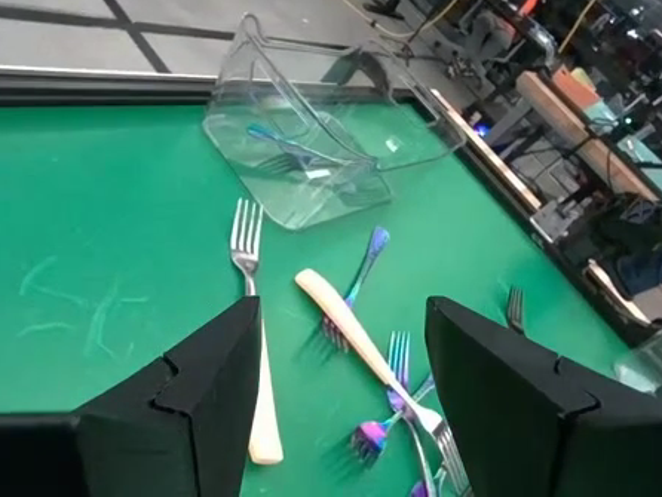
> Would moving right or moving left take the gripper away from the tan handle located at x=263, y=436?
Right.
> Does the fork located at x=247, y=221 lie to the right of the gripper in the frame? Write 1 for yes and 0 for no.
0
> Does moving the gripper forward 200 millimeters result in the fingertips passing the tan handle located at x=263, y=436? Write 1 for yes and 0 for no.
1
